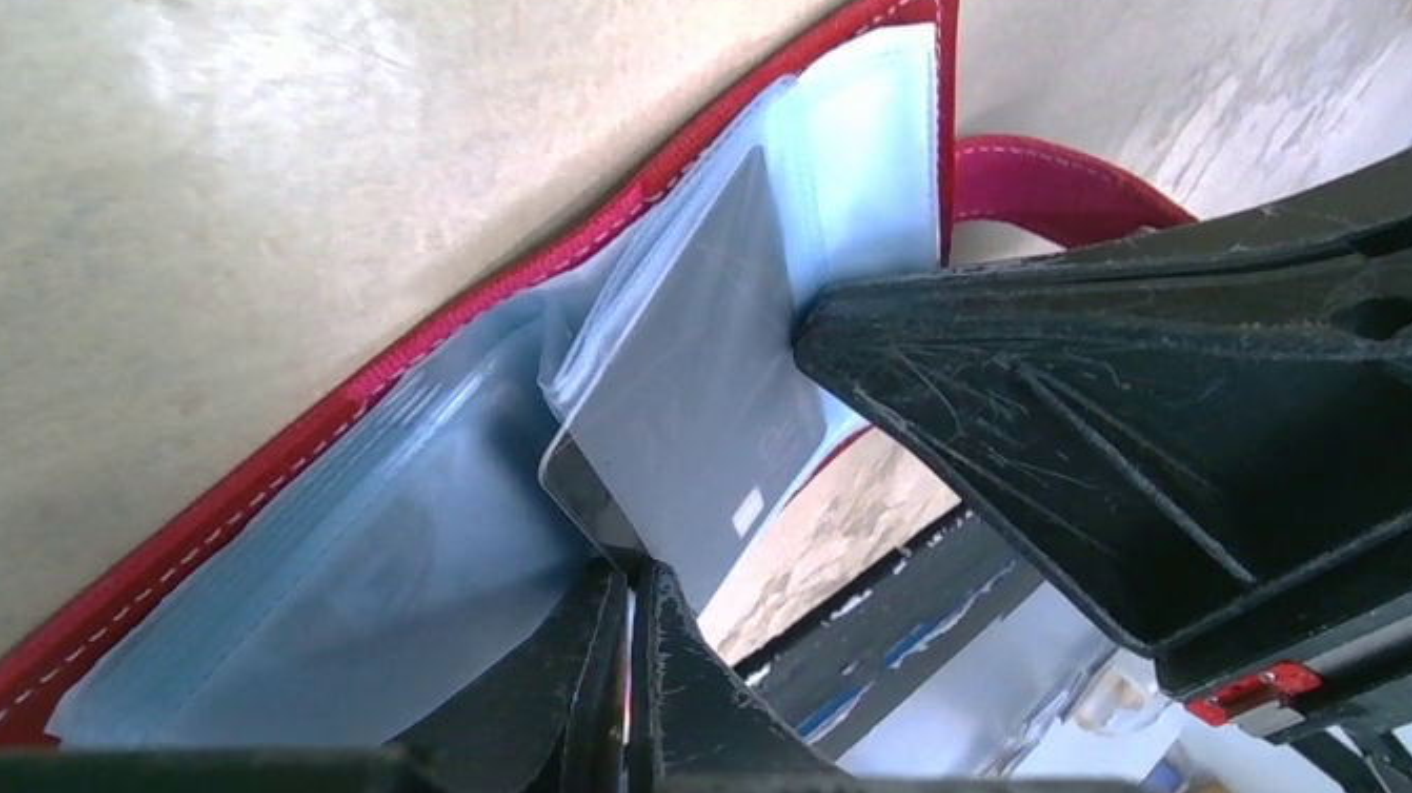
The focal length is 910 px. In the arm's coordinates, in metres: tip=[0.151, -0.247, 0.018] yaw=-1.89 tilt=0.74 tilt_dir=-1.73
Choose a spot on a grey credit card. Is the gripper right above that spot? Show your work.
Grey credit card: pixel (682, 449)
Spot straight below the gripper: (585, 536)
Offset right in the image ≈ 0.015 m
Offset up in the image ≈ 0.016 m
Image right, in the arm's axes = (cos(yaw), sin(yaw)) = (cos(-1.89), sin(-1.89)) = (-0.314, -0.949)
Image up, in the arm's axes = (-sin(yaw), cos(yaw)) = (0.949, -0.314)
Move = offset right * image right + offset up * image up = 0.015 * (-0.314, -0.949) + 0.016 * (0.949, -0.314) = (0.010, -0.019) m
Goal = tip + move = (0.151, -0.247) + (0.010, -0.019) = (0.161, -0.266) m
Distance to move = sqrt(0.010^2 + (-0.019)^2) = 0.021 m
Lined up (within 0.02 m)? 0.021 >= 0.02, so no
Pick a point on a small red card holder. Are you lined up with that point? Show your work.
Small red card holder: pixel (1023, 181)
Spot straight below the gripper: (585, 536)
Offset right in the image ≈ 0.095 m
Offset up in the image ≈ 0.040 m
Image right, in the arm's axes = (cos(yaw), sin(yaw)) = (cos(-1.89), sin(-1.89)) = (-0.314, -0.949)
Image up, in the arm's axes = (-sin(yaw), cos(yaw)) = (0.949, -0.314)
Move = offset right * image right + offset up * image up = 0.095 * (-0.314, -0.949) + 0.040 * (0.949, -0.314) = (0.008, -0.103) m
Goal = tip + move = (0.151, -0.247) + (0.008, -0.103) = (0.159, -0.350) m
Distance to move = sqrt(0.008^2 + (-0.103)^2) = 0.103 m
Lined up (within 0.02 m)? 0.103 >= 0.02, so no
